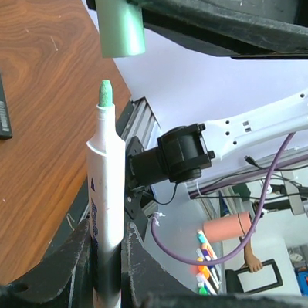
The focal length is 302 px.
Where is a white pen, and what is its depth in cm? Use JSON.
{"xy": [106, 191], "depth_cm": 10.1}
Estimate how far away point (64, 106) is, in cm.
44.2
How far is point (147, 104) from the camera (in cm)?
79.6
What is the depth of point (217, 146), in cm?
46.9
